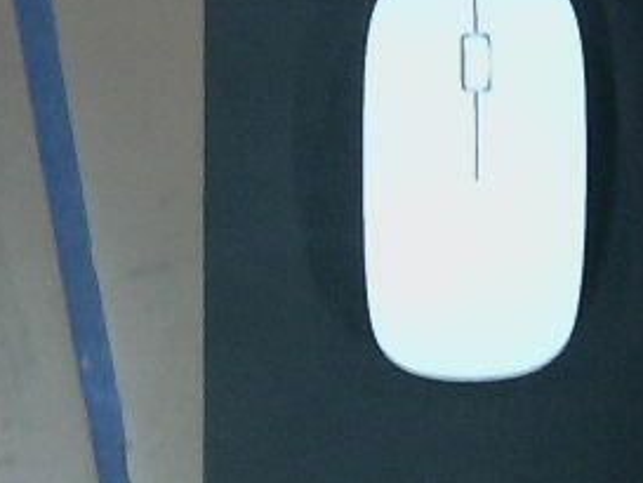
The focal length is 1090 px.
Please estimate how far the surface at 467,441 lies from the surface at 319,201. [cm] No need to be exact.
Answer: Just about 8 centimeters.
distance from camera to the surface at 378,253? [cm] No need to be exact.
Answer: The surface at 378,253 sits about 29 centimeters away.
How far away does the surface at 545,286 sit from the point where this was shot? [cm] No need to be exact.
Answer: It's roughly 29 centimeters from the lens.
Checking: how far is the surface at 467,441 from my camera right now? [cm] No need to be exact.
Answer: That's 31 centimeters.
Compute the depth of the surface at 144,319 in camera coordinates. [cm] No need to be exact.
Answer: About 32 centimeters.
